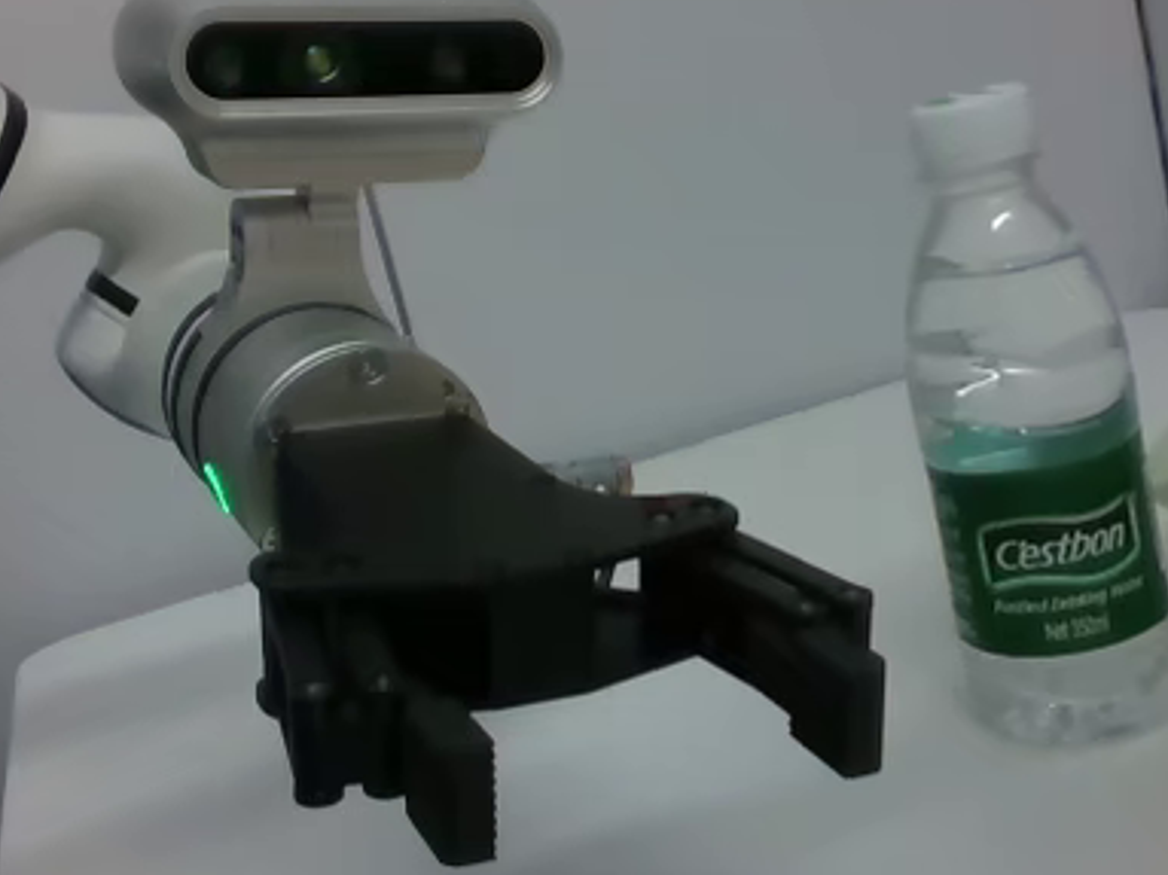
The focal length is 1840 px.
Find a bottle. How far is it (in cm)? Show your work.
Location: (1035, 480)
Endpoints: (973, 93), (1080, 739)
Apparent size = sqrt((1080 - 973)^2 + (739 - 93)^2) = 655 px
Actual size: about 17.6 cm
Depth = focal length * actual size / apparent size = 1840 * 17.6 / 655 = 49.4 cm
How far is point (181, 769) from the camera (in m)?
0.661
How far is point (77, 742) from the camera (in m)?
0.712
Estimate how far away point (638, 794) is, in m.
0.550
